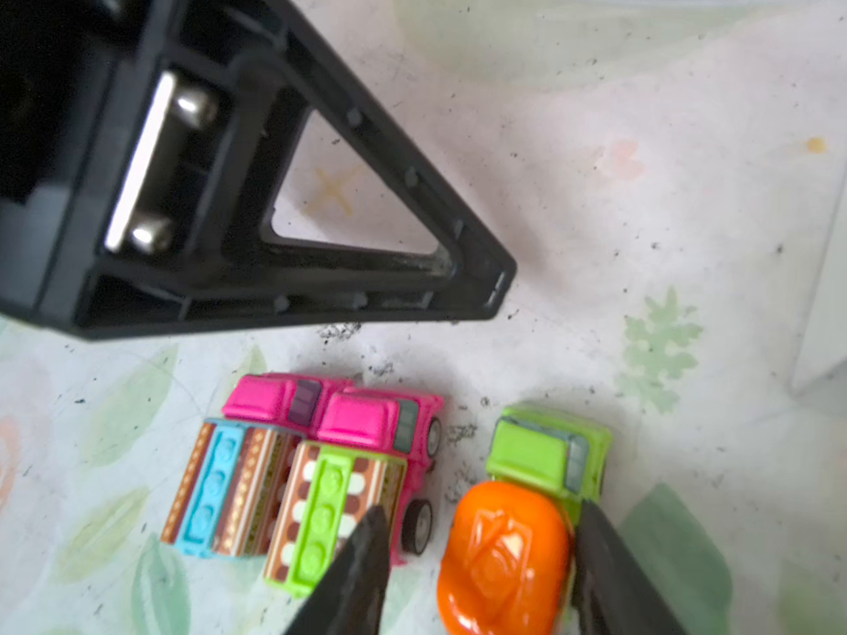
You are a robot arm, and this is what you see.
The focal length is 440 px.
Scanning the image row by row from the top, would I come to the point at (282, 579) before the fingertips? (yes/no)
No

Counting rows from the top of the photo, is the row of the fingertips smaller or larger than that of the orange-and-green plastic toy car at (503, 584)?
Smaller

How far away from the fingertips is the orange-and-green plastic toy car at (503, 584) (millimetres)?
11

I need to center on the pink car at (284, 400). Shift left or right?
left

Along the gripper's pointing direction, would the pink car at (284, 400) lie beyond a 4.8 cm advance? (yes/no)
No

